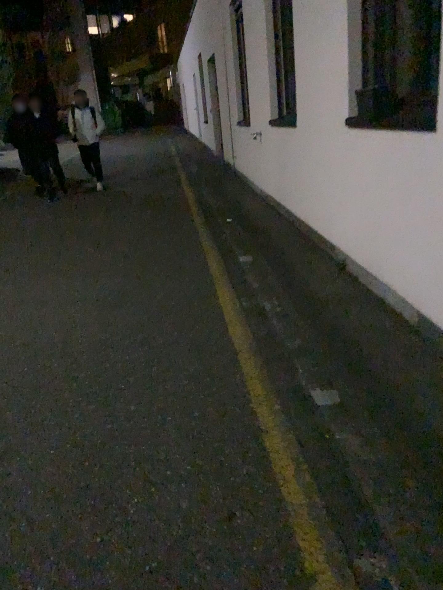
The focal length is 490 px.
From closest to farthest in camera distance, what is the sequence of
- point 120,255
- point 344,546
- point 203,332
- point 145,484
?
point 344,546
point 145,484
point 203,332
point 120,255

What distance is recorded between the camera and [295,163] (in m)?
4.93

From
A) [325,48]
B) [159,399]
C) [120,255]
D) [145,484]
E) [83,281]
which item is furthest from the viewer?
[120,255]

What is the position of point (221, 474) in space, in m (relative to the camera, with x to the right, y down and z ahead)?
(0.00, 0.72, 1.90)

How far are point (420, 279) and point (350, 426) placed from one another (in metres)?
1.04

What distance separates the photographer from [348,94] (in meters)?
3.27

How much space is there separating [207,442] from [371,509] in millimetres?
716

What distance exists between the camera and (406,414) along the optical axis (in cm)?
205

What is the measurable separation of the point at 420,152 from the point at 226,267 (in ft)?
6.57

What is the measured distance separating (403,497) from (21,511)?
4.48 ft

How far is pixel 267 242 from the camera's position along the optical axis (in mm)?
4664

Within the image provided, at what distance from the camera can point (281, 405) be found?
7.57 feet

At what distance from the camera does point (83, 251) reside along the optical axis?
4.91m

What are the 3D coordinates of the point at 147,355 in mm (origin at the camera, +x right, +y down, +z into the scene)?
(-425, 388, 2859)

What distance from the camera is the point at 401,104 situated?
2.86 m

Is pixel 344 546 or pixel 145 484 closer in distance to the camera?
pixel 344 546

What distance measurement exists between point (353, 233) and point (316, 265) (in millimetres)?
444

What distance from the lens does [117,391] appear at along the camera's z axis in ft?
8.23

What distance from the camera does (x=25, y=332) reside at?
3.28 meters

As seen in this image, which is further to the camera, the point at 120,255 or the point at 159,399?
the point at 120,255

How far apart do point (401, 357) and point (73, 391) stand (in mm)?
1681

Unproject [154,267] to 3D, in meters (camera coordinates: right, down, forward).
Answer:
(-0.58, -0.19, 4.34)

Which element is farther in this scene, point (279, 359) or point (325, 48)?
point (325, 48)
